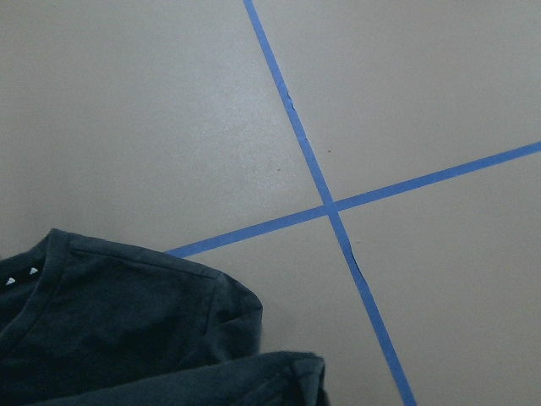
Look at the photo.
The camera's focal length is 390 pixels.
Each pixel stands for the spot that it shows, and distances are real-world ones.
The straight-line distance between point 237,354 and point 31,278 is 7.0 inches.
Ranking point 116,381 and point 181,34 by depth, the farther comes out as point 181,34.
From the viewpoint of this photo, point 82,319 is 12.0 inches away.
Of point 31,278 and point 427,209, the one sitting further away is point 427,209.
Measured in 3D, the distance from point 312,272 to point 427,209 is 5.1 inches.
